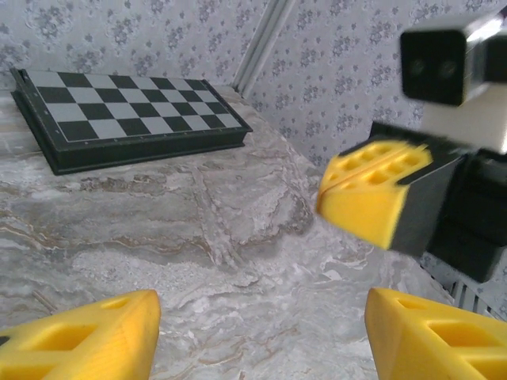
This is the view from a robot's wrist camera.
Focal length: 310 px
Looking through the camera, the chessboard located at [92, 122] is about 44cm away.
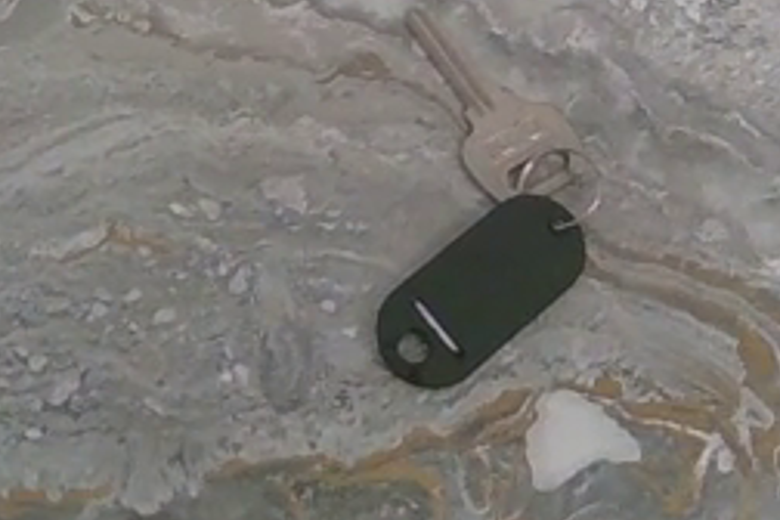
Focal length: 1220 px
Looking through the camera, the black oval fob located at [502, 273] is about 24cm away.
